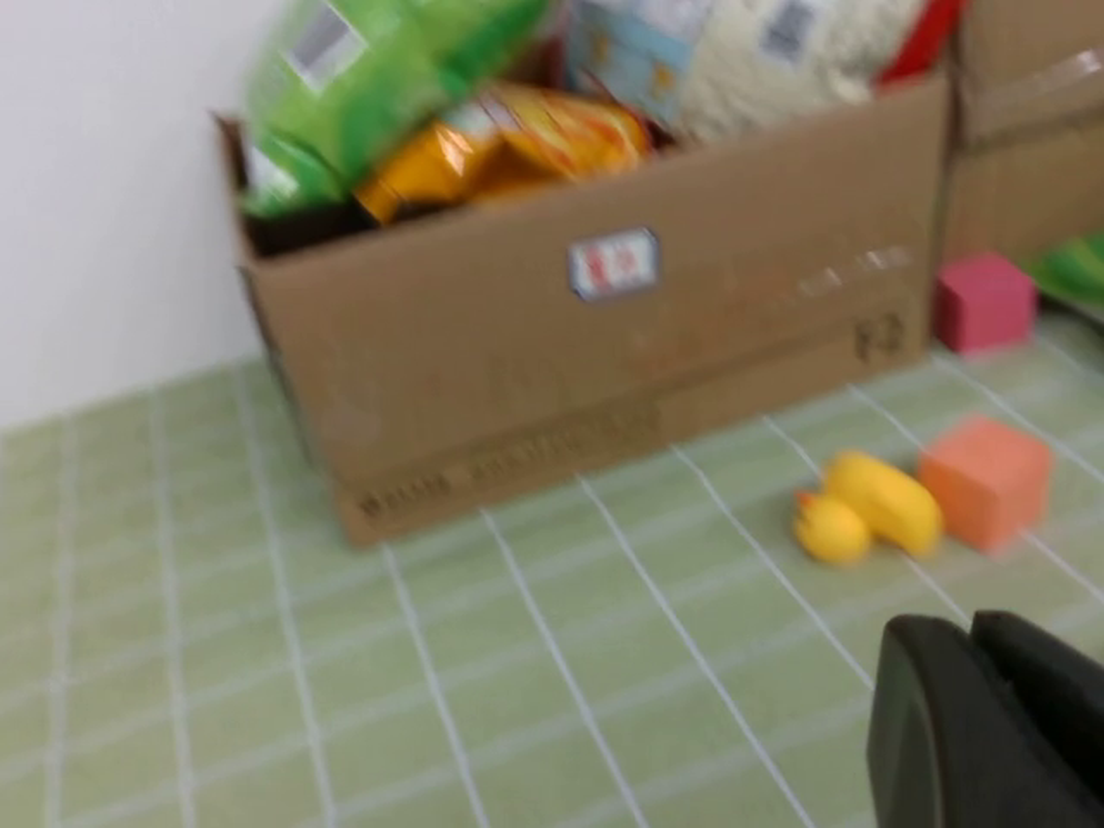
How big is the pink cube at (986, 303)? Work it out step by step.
Real span ≈ 4.7 cm
Opposite edges: (937, 303), (1035, 303)
Span in the image = 1035 − 937 = 98 px
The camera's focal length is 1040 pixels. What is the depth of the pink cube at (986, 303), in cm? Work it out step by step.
Depth = focal length × real span ÷ span in the image = 1040 × 4.7 ÷ 98 = 49.9 cm
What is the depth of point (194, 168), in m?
0.584
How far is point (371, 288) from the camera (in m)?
0.405
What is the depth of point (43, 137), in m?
0.551
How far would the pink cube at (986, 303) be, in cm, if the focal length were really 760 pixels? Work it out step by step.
Depth = focal length × real span ÷ span in the image = 760 × 4.7 ÷ 98 = 36.4 cm
